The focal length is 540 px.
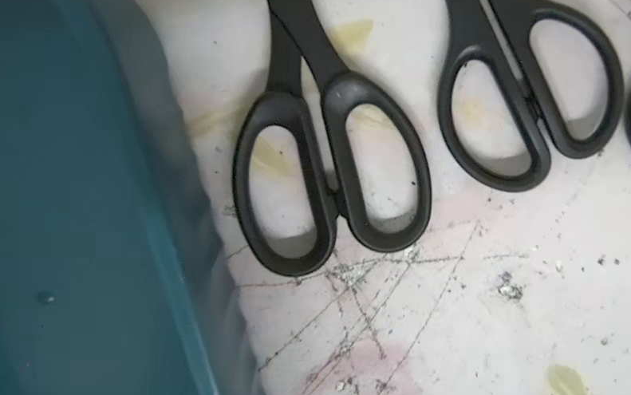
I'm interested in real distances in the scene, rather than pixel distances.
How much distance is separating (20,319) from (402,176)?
6.18 inches

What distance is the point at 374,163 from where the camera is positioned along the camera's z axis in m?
0.200

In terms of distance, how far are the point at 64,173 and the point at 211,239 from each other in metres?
0.061

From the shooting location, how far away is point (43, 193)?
0.221 m

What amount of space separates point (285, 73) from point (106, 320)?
0.116 metres

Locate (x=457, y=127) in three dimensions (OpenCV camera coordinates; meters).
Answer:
(0.053, -0.025, 0.191)

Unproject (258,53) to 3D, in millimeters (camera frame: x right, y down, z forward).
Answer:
(-19, -49, 195)

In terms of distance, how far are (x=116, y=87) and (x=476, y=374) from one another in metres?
0.167

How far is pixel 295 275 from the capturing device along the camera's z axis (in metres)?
0.206

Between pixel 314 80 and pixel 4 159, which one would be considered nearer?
pixel 314 80

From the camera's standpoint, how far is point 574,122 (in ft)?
0.601

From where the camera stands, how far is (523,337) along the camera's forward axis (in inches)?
8.38

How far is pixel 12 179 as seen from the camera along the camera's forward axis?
8.71 inches

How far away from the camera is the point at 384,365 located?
0.225m

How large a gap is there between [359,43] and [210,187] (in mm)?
75

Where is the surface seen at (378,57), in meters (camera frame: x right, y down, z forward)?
(0.023, -0.047, 0.188)

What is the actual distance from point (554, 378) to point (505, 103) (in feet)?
0.366

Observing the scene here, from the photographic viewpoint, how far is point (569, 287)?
8.01 inches

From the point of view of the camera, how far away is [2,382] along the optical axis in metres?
0.250
